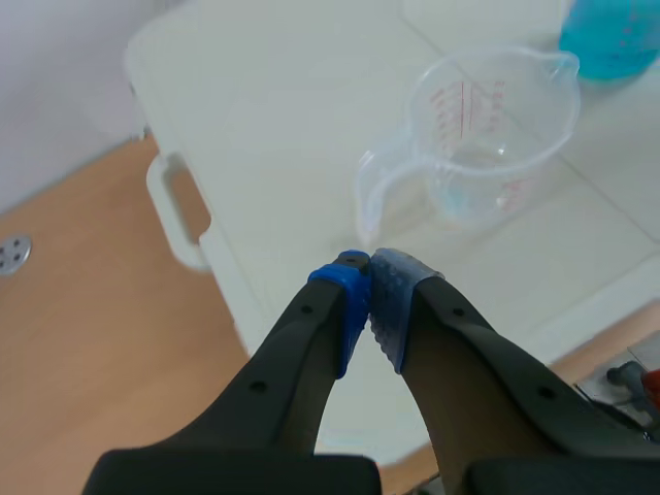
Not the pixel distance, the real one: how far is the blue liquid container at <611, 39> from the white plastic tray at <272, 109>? Roughly 27.8 centimeters
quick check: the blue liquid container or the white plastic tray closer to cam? The blue liquid container
